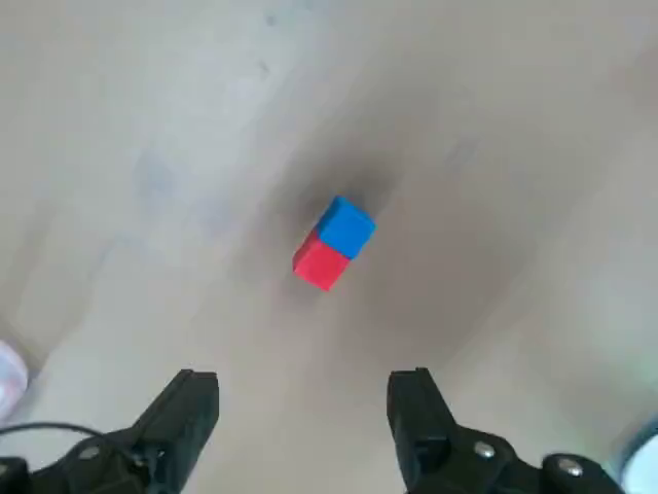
spatial distance the blue magnetic block at (346, 225) to the red magnetic block at (322, 262): 0.037m.
dist the spot at (574, 400) to the spot at (141, 399): 0.476m.
measured depth of the blue magnetic block at (346, 225): 0.324m.
dist the spot at (452, 343) to the desk at (155, 154): 0.332m.
the spot at (452, 343) vs the desk at (155, 154) closest: The desk at (155, 154).
deeper object, the red magnetic block at (322, 262) vs the spot at (141, 399): The spot at (141, 399).
the spot at (574, 400) depth value: 0.459m.
